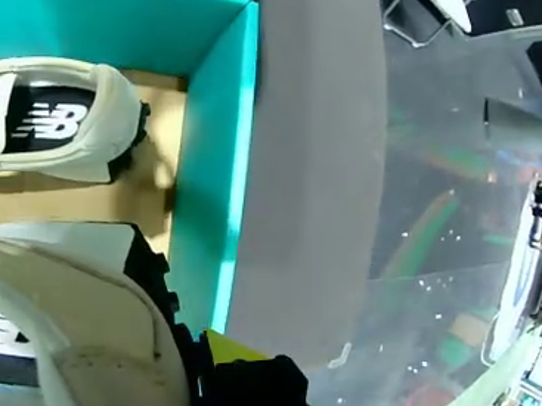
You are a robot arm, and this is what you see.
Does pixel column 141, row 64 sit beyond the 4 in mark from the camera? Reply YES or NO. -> YES
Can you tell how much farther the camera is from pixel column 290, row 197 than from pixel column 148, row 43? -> 5.8 in.
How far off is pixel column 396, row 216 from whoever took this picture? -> 59.2 in or so.
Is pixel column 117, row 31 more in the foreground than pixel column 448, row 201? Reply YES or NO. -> YES
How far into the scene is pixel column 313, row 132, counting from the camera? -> Estimated at 14.2 in.
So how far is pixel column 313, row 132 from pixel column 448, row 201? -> That's roughly 70.8 in.
